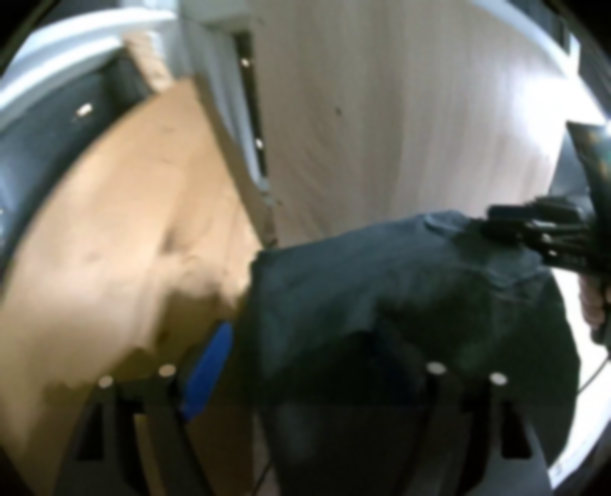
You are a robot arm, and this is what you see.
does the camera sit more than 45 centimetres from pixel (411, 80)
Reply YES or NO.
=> NO
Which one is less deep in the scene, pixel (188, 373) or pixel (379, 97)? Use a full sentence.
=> When pixel (188, 373) and pixel (379, 97) are compared by distance to the camera, the closer is pixel (188, 373).
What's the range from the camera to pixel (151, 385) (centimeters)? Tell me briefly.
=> The camera depth at pixel (151, 385) is 6.0 centimetres.
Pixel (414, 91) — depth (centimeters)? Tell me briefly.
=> The depth of pixel (414, 91) is 20.6 centimetres.
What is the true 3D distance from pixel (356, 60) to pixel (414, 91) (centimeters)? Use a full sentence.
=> Measured point to point, pixel (356, 60) and pixel (414, 91) are 8.0 centimetres apart.
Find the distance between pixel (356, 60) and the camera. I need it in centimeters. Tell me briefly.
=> The image puts pixel (356, 60) at a depth of 18.6 centimetres.
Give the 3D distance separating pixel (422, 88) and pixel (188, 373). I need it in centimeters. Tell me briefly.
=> As the crow flies, pixel (422, 88) to pixel (188, 373) is 33.6 centimetres.
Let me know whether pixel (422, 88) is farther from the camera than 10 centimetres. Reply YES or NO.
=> YES
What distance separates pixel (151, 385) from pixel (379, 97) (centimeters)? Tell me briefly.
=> The estimated distance from pixel (379, 97) to pixel (151, 385) is 31.7 centimetres.
